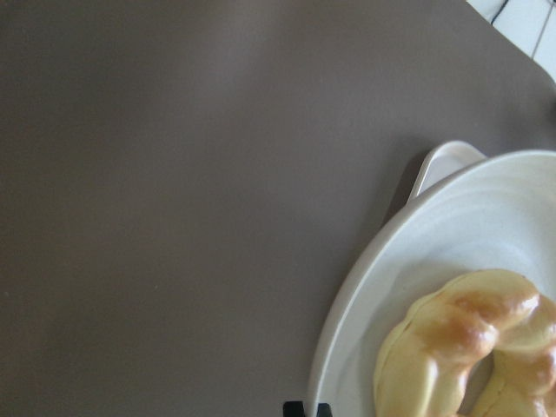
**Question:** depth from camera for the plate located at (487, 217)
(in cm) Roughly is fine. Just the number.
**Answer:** 18

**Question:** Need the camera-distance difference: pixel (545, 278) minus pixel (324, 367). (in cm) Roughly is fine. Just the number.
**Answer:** 4

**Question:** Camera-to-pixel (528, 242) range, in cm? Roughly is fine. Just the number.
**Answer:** 19

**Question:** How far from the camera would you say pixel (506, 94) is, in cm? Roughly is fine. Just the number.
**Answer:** 36

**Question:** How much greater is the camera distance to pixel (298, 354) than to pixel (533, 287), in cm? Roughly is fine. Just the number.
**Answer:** 8

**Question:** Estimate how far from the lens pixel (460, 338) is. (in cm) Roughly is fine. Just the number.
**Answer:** 15

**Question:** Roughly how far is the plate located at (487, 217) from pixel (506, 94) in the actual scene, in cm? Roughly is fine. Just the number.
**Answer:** 24

